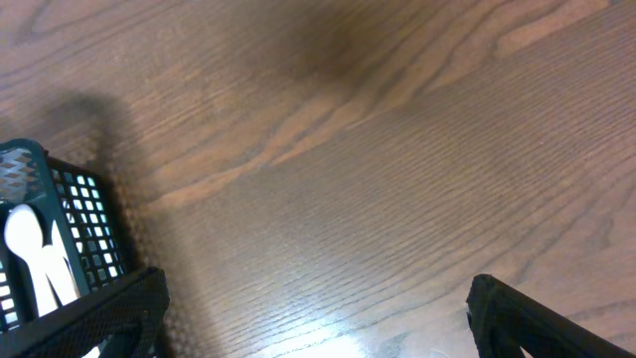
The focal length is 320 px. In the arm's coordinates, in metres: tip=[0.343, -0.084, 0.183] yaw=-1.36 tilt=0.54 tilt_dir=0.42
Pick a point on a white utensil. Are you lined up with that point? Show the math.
White utensil: pixel (23, 232)
Where the gripper would land: (342, 237)
Error right in the image ~ -0.303 m
Error up in the image ~ -0.001 m
Image right, in the arm's axes = (cos(yaw), sin(yaw)) = (cos(-1.36), sin(-1.36)) = (0.209, -0.978)
Image up, in the arm's axes = (-sin(yaw), cos(yaw)) = (0.978, 0.209)
Move = error right * image right + error up * image up = -0.303 * (0.209, -0.978) + (-0.001) * (0.978, 0.209) = (-0.064, 0.296) m
Target = tip + move = (0.343, -0.084) + (-0.064, 0.296) = (0.279, 0.212) m
Distance to move = sqrt((-0.064)**2 + 0.296**2) = 0.303 m
Lined up (within 0.02 m)? 0.303 >= 0.02, so no
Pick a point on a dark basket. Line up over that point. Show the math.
Dark basket: pixel (45, 183)
Where the gripper would land: (342, 237)
Error right in the image ~ -0.215 m
Error up in the image ~ 0.042 m
Image right, in the arm's axes = (cos(yaw), sin(yaw)) = (cos(-1.36), sin(-1.36)) = (0.209, -0.978)
Image up, in the arm's axes = (-sin(yaw), cos(yaw)) = (0.978, 0.209)
Move = error right * image right + error up * image up = -0.215 * (0.209, -0.978) + 0.042 * (0.978, 0.209) = (-0.004, 0.219) m
Target = tip + move = (0.343, -0.084) + (-0.004, 0.219) = (0.339, 0.135) m
Distance to move = sqrt((-0.004)**2 + 0.219**2) = 0.219 m
Lined up before the move (within 0.02 m)? 0.219 >= 0.02, so no
